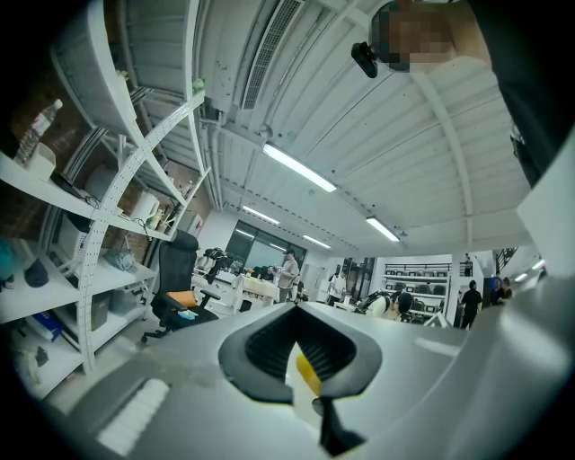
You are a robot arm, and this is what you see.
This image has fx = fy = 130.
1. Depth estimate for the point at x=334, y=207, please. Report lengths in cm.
Somewhere near 294.8 centimeters.
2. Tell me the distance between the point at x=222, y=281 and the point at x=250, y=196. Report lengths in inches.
Roughly 117.1 inches in a straight line.
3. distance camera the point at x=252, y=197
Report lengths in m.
I'd estimate 3.488 meters.
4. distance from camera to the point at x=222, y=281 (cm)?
The depth is 415.1 centimeters.
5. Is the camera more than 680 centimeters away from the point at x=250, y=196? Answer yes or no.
No
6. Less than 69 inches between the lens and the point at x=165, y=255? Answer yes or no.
Yes
